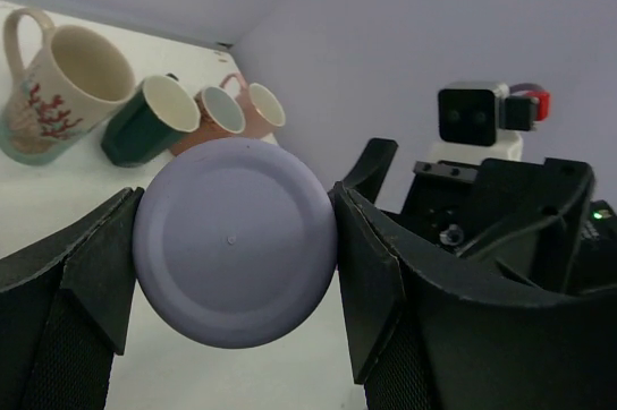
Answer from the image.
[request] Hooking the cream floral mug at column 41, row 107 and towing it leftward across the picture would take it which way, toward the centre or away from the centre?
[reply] away from the centre
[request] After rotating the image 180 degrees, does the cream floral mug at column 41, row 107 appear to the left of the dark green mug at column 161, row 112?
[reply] no
